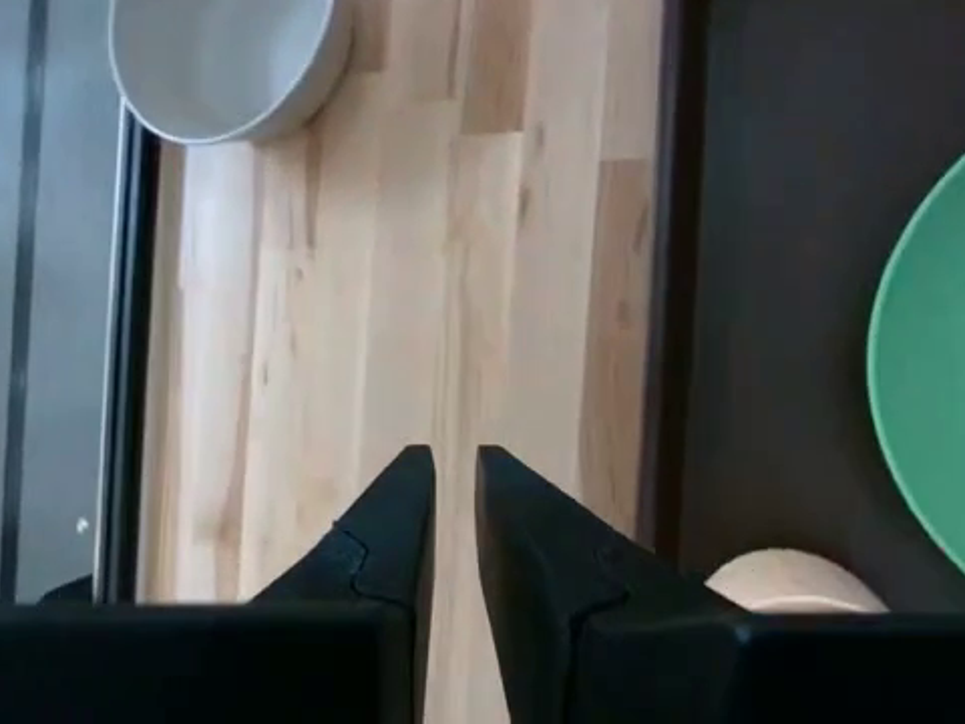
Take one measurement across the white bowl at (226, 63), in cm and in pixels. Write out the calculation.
True size: about 14.9 cm
Edges: (113, 72), (340, 72)
Size in pixels = 340 - 113 = 227 px
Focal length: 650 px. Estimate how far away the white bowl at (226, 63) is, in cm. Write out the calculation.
Distance from the camera = focal length * true size / size in pixels = 650 * 14.9 / 227 = 42.7 cm
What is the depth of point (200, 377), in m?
0.471
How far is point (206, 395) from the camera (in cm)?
46.9
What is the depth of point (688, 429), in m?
0.338
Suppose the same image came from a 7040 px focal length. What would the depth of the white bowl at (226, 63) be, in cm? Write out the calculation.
Distance from the camera = focal length * true size / size in pixels = 7040 * 14.9 / 227 = 462.1 cm
